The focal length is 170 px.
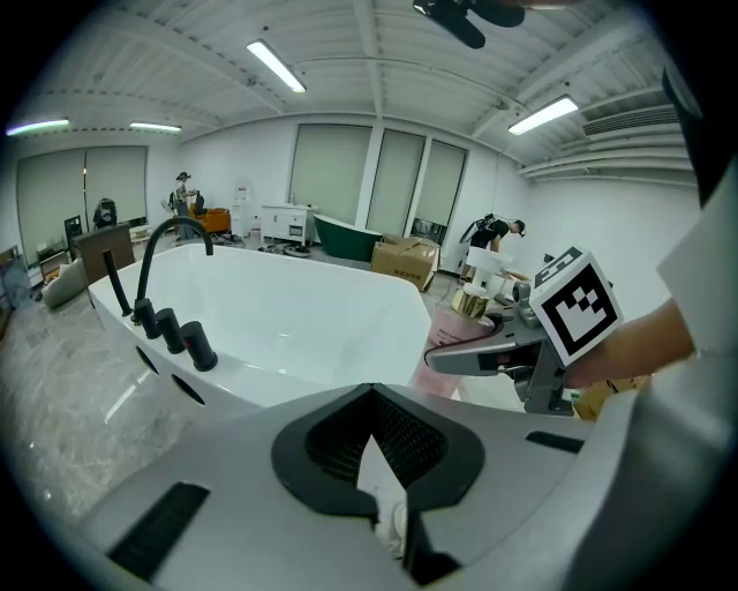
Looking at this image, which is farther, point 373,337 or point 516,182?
point 516,182

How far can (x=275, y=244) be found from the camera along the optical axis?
3.217 m

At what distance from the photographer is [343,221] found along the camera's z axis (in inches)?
137.91

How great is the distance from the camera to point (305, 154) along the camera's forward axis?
2900 millimetres

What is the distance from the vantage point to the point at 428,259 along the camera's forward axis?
6.947 feet

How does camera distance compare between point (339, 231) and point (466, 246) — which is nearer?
point (339, 231)

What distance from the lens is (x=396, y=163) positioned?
2.892 metres

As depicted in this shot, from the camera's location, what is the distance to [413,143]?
8.755 feet

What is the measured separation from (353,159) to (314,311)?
3.436 meters

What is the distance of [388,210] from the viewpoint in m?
3.339

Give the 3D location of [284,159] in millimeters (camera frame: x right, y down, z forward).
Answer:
(-1774, -2880, 2888)

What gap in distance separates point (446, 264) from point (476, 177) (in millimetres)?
1950

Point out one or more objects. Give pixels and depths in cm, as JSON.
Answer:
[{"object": "dark green tub", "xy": [352, 237], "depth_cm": 292.7}]

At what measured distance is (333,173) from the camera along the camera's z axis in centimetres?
307.1

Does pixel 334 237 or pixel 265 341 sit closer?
pixel 265 341

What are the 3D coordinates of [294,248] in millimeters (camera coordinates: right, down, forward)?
(-1242, -806, 2734)

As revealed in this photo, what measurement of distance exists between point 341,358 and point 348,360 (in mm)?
44

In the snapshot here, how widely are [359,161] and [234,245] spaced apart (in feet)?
9.532
